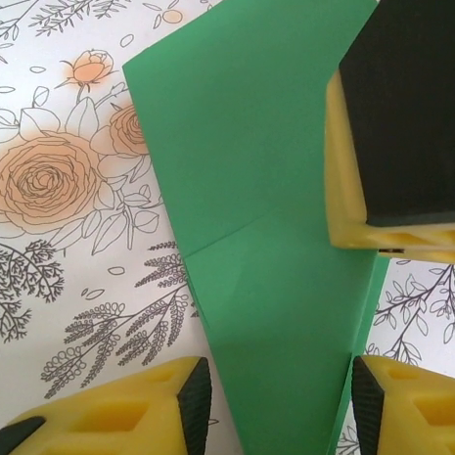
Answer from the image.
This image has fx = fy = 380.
How far are you from the smooth bright-green paper sheet seen at column 228, row 92? Measure from the fingertips. -> 96 millimetres
